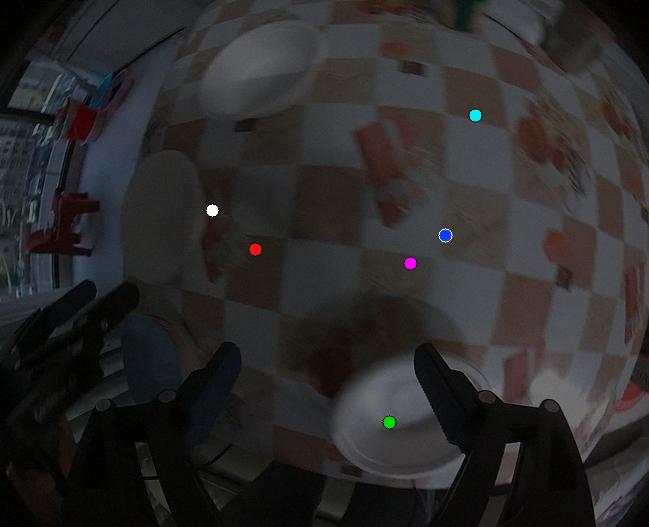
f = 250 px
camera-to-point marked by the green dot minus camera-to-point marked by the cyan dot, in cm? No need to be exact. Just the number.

4

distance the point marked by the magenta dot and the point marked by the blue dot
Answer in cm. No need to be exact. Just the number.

3

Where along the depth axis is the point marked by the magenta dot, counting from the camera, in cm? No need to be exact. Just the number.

16

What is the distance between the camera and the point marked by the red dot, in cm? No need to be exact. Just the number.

19

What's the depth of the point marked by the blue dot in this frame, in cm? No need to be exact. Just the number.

16

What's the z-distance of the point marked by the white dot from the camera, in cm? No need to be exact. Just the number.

20

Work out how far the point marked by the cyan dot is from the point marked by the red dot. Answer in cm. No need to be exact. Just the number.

21

